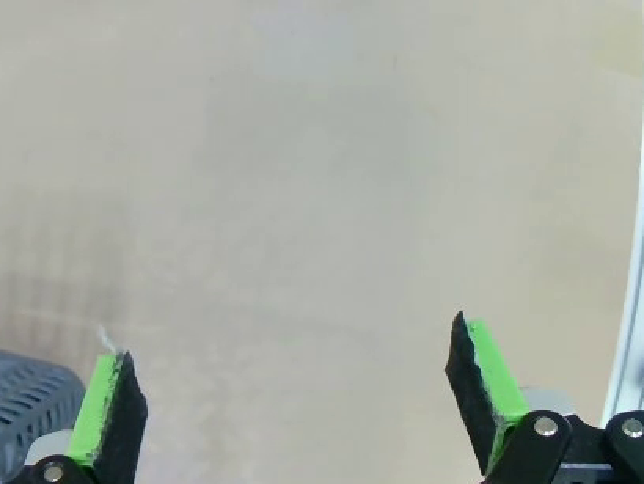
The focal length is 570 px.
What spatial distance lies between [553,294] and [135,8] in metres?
0.284

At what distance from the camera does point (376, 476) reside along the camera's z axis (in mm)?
306

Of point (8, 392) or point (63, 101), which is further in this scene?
point (63, 101)

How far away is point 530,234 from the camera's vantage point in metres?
0.303

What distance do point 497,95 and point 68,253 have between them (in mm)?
253

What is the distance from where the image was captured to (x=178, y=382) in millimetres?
299

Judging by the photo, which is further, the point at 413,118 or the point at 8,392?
the point at 413,118

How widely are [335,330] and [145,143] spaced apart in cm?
14.2

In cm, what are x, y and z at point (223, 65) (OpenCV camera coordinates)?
(-5.2, -9.4, 29.1)

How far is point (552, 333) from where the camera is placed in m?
0.306

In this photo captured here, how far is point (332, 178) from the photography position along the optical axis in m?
0.297

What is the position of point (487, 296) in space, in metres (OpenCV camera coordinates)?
(0.091, 0.030, 0.303)

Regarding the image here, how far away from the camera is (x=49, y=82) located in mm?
287

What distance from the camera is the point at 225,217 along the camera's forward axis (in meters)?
0.295

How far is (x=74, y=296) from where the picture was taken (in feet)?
0.967

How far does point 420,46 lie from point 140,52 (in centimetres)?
15.3

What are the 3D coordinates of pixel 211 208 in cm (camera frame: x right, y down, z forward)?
(-5.8, -1.7, 29.5)

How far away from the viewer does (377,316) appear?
30.1cm

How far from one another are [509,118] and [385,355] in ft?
0.481

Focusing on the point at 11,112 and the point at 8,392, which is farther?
the point at 11,112
